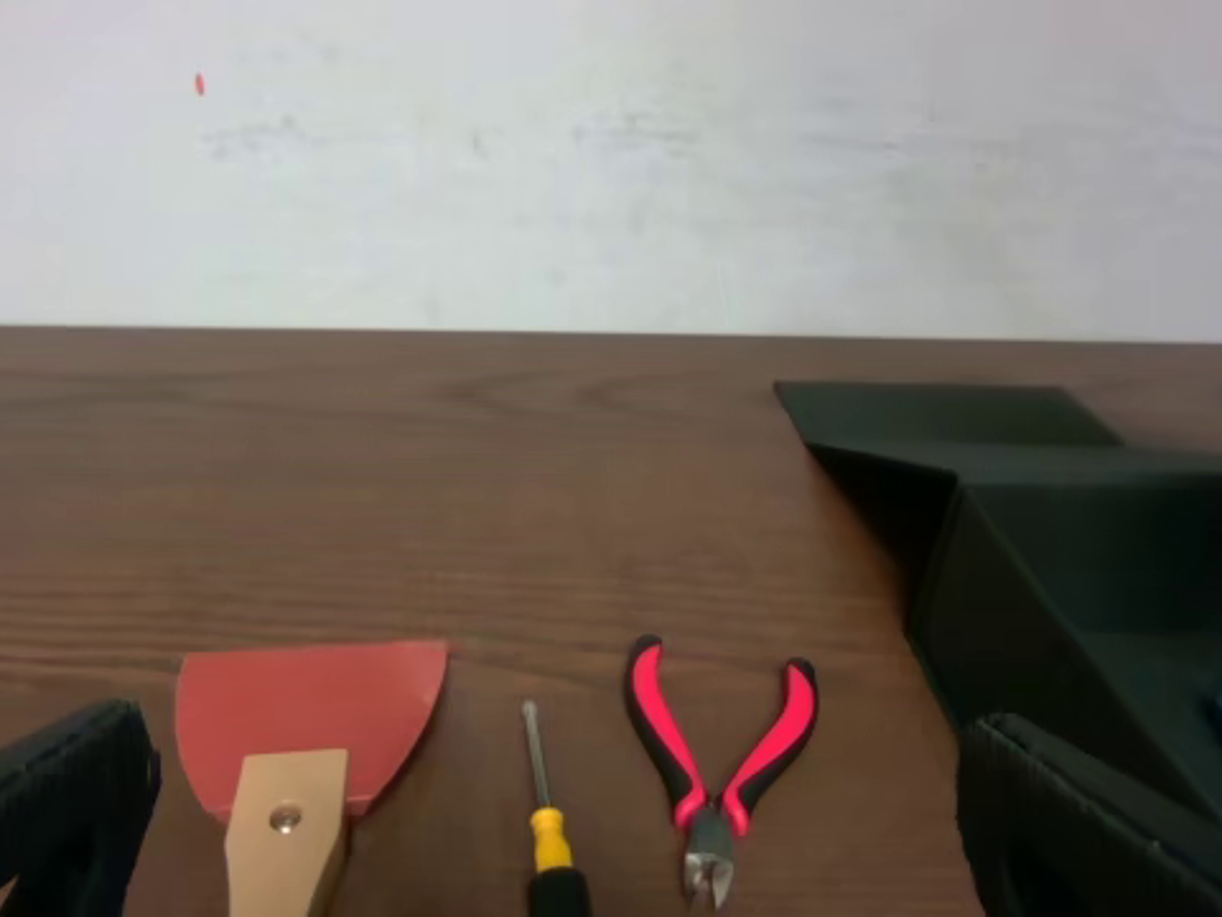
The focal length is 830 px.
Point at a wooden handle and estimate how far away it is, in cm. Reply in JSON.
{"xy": [286, 826], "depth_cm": 25.6}
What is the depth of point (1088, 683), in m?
0.240
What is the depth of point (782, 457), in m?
0.483
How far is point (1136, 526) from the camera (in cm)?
32.9
